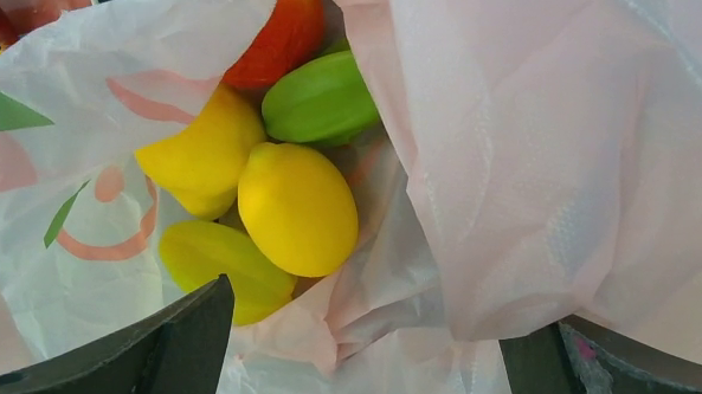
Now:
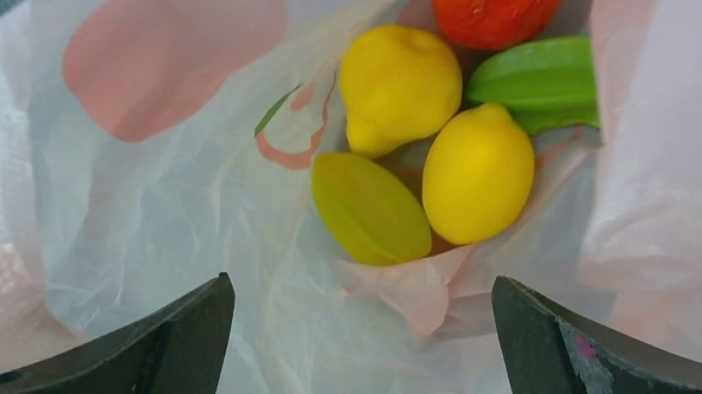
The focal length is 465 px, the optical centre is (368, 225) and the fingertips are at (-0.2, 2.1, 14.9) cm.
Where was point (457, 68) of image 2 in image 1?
[247, 107]
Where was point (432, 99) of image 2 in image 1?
[222, 148]
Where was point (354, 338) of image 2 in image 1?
out of view
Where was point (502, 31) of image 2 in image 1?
[271, 69]
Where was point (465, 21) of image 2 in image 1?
[233, 72]
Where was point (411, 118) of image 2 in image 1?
[209, 173]
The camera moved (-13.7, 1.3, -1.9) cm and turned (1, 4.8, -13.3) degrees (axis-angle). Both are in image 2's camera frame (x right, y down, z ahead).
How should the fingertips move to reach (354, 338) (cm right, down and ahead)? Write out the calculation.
Same point in image 1: out of view, so can't triangulate
Depth: about 36.1 cm
Right of the camera = (x - centre x) * depth / focal length = (354 - 368) * 36.1 / 465 = -1.1 cm
Down from the camera = (y - centre y) * depth / focal length = (338 - 225) * 36.1 / 465 = 8.8 cm
Offset = (right, down, depth) - fingertips = (-1.1, 8.8, 36.1) - (-0.2, 2.1, 14.9) = (-0.9, 6.7, 21.2) cm
If I closed now, would that point be between the fingertips? no
